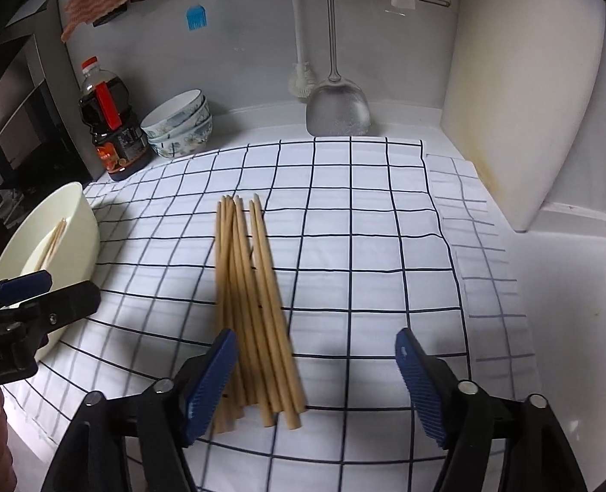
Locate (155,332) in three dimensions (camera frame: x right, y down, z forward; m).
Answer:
(-0.138, 0.076, 0.207)

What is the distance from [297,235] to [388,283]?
0.329 feet

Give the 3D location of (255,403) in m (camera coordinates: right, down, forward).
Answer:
(-0.035, 0.111, 0.162)

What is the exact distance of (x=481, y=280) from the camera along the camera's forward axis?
204 mm

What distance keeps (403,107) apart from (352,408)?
0.462 m

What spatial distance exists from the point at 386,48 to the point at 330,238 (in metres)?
0.346

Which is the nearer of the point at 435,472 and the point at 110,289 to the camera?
the point at 435,472

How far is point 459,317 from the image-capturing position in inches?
7.19

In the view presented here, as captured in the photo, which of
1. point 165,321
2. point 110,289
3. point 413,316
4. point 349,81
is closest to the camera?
point 413,316

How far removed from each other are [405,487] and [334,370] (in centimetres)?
10.4

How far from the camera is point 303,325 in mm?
201

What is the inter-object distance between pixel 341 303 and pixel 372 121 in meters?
0.363

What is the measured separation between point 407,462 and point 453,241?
20.5 cm

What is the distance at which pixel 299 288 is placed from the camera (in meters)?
0.224

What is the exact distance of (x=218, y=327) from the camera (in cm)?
20.5

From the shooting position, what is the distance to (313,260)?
0.790 feet

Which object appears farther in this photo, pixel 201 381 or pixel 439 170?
pixel 439 170

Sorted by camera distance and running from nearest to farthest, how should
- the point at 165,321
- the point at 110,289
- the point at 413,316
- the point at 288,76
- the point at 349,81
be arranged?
the point at 413,316
the point at 165,321
the point at 110,289
the point at 349,81
the point at 288,76

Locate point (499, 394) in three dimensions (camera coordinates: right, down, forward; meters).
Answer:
(0.151, 0.110, 0.137)

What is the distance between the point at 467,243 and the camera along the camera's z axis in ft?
0.764

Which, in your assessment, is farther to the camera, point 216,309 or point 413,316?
point 216,309

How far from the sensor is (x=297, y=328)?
0.200m

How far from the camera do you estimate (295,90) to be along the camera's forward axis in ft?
1.286
